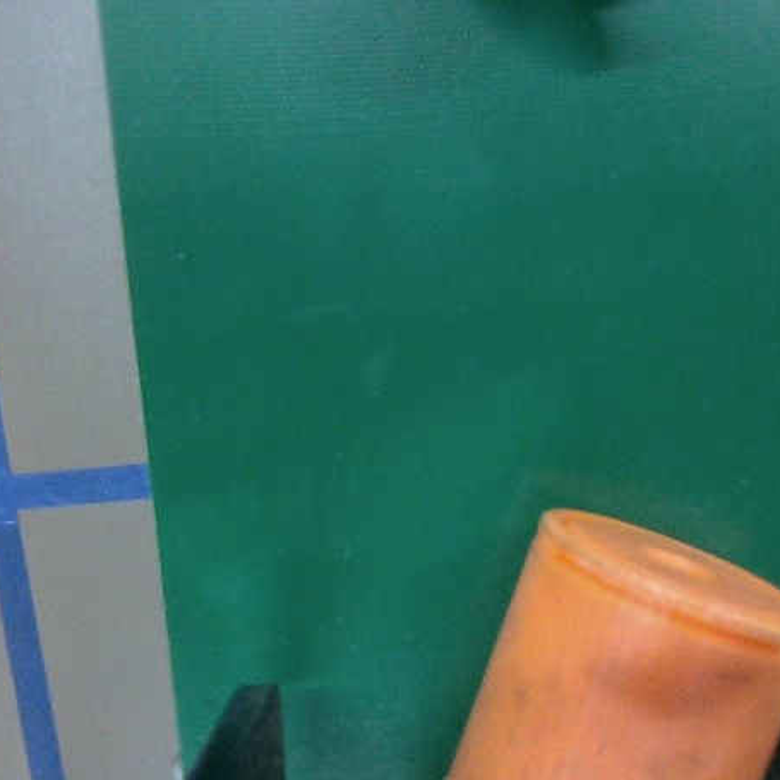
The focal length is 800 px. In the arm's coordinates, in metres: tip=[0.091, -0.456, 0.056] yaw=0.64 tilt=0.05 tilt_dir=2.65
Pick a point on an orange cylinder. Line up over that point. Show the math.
Orange cylinder: at (648, 667)
Where the gripper would land: (518, 698)
Offset right in the image ≈ 0.018 m
Offset up in the image ≈ 0.021 m
Image right, in the arm's axes = (cos(yaw), sin(yaw)) = (cos(0.64), sin(0.64)) = (0.802, 0.597)
Image up, in the arm's axes = (-sin(yaw), cos(yaw)) = (-0.597, 0.802)
Move = offset right × image right + offset up × image up = 0.018 × (0.802, 0.597) + 0.021 × (-0.597, 0.802) = (0.002, 0.028) m
Target = tip + move = (0.091, -0.456) + (0.002, 0.028) = (0.093, -0.428) m
Distance to move = √(0.002² + 0.028²) = 0.028 m
Already lined up (within 0.02 m)? 0.028 ≥ 0.02, so no
